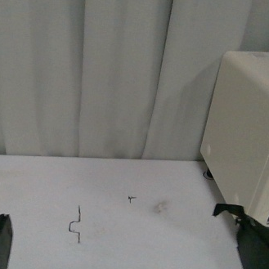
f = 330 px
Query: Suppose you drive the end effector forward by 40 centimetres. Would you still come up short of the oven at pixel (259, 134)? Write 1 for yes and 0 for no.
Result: 0
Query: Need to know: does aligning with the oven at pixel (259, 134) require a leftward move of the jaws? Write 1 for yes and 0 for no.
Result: 0
